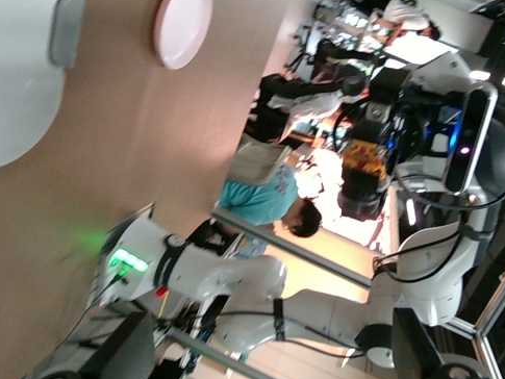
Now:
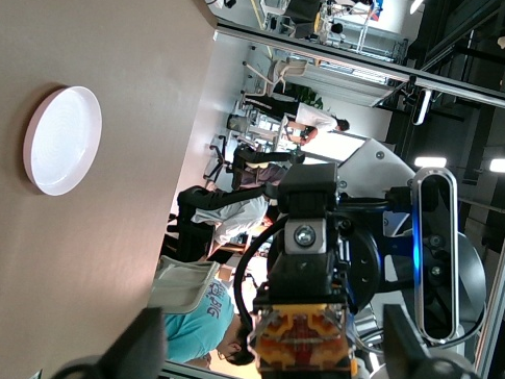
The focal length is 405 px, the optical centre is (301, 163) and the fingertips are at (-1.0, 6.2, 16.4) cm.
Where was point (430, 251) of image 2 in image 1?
[463, 137]
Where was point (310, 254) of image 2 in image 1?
[376, 122]
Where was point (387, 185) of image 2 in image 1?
[451, 88]
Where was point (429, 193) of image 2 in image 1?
[480, 101]
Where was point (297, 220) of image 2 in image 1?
[375, 102]
